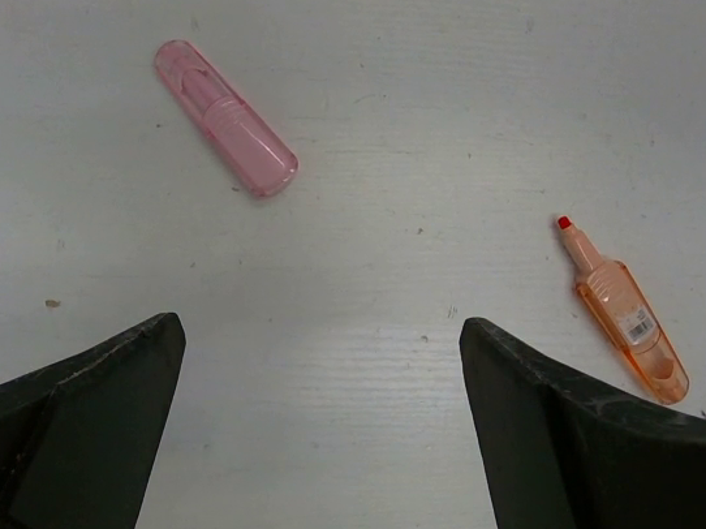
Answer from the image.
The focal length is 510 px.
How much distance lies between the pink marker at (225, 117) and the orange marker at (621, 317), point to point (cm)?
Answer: About 21.9cm
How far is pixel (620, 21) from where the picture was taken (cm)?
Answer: About 26.7cm
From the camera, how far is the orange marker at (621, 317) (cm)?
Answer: About 26.2cm
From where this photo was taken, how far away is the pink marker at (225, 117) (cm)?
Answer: About 23.7cm
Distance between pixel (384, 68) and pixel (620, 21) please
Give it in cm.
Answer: About 12.6cm
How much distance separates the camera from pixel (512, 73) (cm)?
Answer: About 26.2cm
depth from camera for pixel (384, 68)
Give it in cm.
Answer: About 25.5cm
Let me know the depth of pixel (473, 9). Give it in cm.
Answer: About 25.8cm
